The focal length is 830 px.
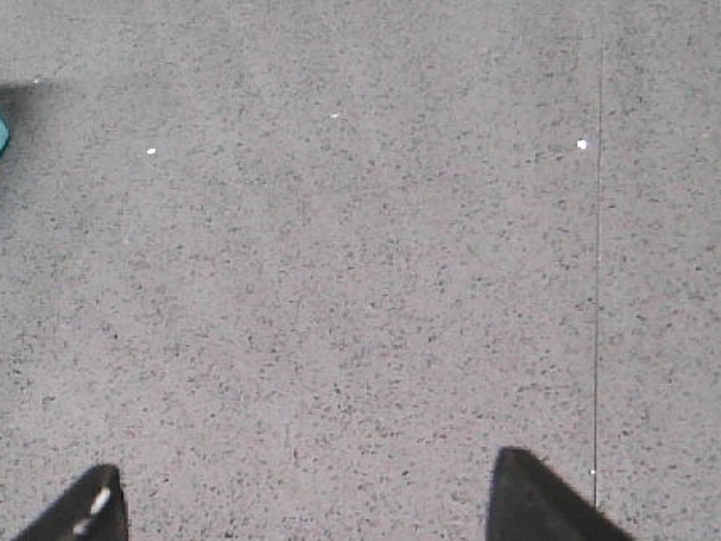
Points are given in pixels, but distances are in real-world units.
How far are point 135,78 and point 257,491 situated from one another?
0.332m

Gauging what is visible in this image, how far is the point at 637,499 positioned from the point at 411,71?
29.0 centimetres

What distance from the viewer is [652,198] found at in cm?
42.6

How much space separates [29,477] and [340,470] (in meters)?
0.166

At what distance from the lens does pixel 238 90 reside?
552 mm

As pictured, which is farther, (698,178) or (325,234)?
(325,234)

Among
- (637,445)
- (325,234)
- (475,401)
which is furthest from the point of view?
(325,234)

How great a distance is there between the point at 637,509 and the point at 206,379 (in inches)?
8.34

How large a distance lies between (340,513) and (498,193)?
0.189 metres

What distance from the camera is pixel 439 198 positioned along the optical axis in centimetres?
45.9

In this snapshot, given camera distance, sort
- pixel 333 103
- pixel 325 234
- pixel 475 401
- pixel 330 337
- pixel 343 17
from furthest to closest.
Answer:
pixel 343 17
pixel 333 103
pixel 325 234
pixel 330 337
pixel 475 401

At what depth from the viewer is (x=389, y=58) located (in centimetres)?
53.3

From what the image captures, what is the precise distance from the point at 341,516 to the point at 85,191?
0.936 ft

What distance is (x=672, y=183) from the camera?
1.408 ft

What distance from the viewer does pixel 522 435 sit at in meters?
0.371

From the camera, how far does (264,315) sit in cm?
44.1

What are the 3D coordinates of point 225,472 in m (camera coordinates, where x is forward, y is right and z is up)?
(0.393, -0.065, -0.097)

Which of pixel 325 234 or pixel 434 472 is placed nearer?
pixel 434 472

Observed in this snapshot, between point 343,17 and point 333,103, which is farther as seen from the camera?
point 343,17

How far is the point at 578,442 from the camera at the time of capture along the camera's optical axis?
0.364 meters

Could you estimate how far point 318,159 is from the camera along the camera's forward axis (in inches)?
19.61

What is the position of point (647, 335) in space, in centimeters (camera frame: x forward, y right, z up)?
(38.5, 12.8, -2.9)

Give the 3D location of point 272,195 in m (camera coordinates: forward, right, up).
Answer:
(0.490, -0.052, 0.044)
